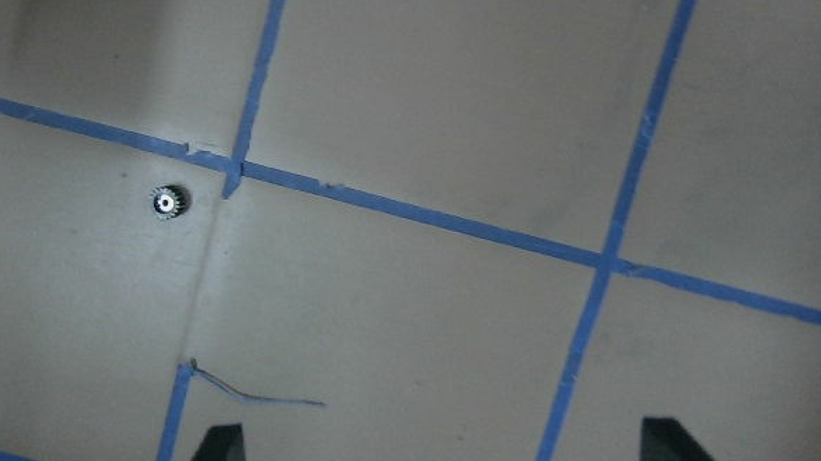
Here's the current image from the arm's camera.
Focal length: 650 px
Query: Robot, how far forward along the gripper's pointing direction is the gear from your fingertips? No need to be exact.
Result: 267 mm
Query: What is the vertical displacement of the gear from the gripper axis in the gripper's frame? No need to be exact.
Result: Up 31 mm
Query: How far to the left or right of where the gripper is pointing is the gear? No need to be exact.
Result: Left 157 mm
